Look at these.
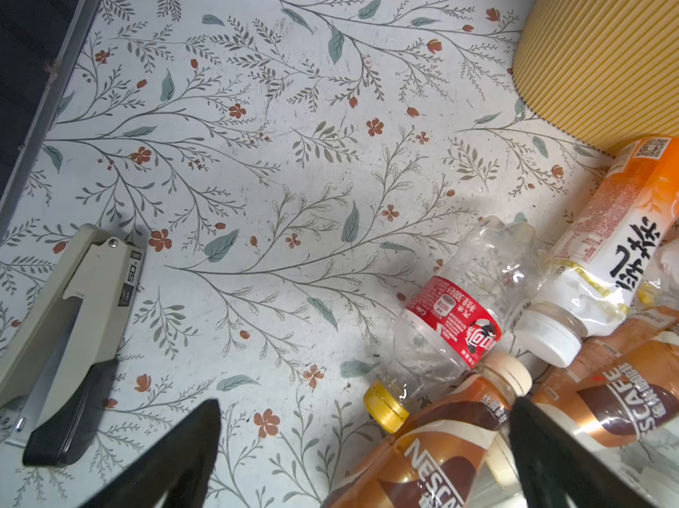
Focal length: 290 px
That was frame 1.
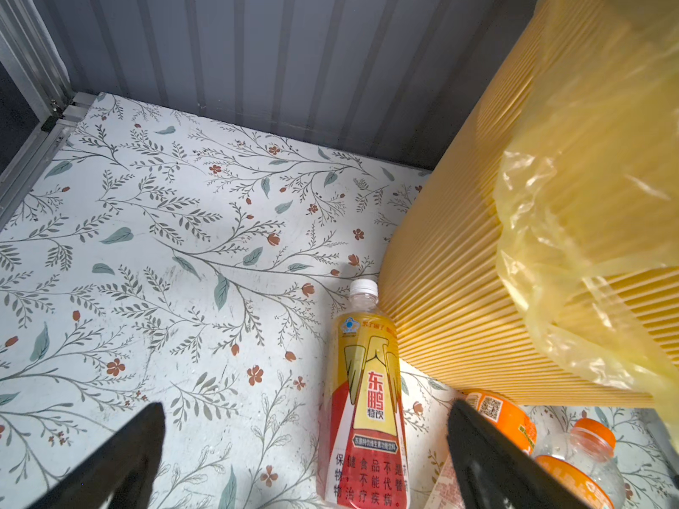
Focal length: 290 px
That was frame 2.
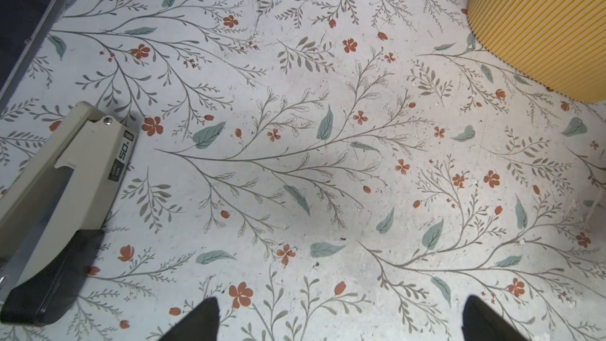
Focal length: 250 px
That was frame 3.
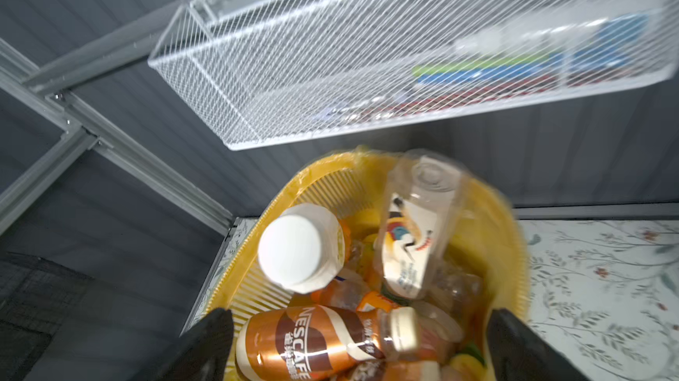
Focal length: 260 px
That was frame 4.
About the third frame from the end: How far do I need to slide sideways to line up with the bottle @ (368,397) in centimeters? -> Roughly 5.5 centimetres right for the bottle @ (368,397).
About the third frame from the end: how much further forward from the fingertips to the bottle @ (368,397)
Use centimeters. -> Close to 10.0 centimetres.
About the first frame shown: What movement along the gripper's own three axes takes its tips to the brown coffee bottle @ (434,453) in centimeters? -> Shift 4.4 centimetres right, 9.5 centimetres down and 4.5 centimetres forward.
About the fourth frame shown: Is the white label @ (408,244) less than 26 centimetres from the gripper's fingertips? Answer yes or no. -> Yes.
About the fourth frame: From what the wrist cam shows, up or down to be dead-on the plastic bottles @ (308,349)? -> I'd say down.
